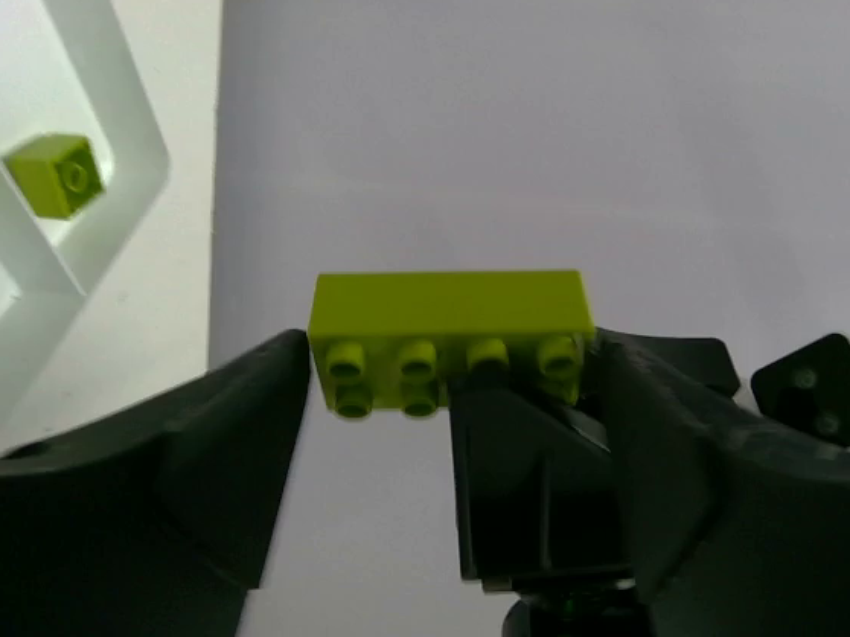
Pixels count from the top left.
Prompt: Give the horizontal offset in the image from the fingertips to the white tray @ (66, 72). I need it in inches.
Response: That's 8.2 inches left.

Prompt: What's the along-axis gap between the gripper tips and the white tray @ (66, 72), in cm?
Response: Roughly 19.5 centimeters ahead of the tips.

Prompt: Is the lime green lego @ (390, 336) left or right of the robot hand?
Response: Going by the photo, left.

